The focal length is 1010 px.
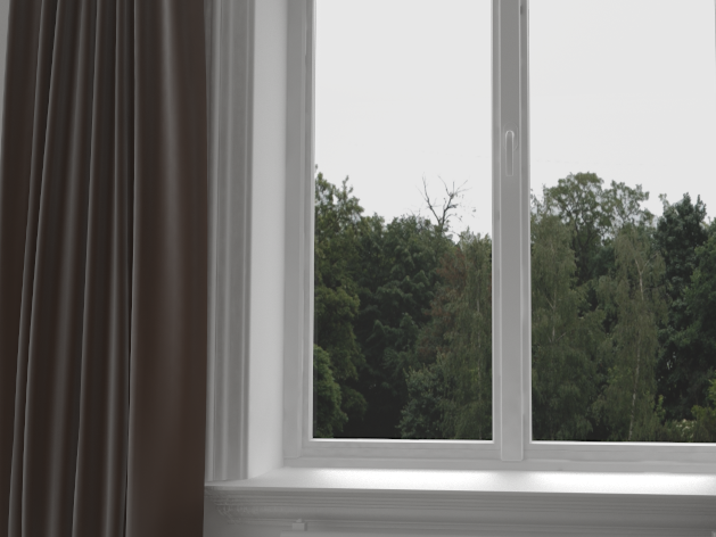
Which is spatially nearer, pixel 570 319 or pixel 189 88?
pixel 189 88

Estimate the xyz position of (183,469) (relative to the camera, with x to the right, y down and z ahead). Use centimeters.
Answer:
(-35, 40, 204)

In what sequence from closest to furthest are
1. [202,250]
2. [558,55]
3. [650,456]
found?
[202,250] → [650,456] → [558,55]

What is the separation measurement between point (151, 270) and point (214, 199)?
22 centimetres

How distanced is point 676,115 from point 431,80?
60 cm

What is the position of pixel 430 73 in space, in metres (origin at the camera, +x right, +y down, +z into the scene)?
(0.18, -0.49, 2.52)

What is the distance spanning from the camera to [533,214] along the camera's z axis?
244 centimetres

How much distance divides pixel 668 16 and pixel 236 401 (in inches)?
54.2

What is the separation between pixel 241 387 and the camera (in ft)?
7.21

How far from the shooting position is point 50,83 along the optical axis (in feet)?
7.11

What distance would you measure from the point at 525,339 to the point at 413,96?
67 cm

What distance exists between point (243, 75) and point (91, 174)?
0.40 meters

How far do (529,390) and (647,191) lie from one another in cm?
56

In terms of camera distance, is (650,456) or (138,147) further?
(650,456)

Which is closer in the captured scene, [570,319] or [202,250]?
[202,250]

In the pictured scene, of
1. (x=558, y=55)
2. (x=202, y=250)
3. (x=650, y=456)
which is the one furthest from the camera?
(x=558, y=55)

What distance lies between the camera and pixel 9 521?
2118 mm

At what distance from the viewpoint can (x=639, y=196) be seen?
2.40 m

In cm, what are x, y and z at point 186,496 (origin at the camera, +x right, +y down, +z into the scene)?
(-34, 46, 203)

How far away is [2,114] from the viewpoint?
220 centimetres

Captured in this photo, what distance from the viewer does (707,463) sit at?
2.28 metres

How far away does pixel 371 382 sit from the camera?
8.14ft

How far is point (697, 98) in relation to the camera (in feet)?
7.85
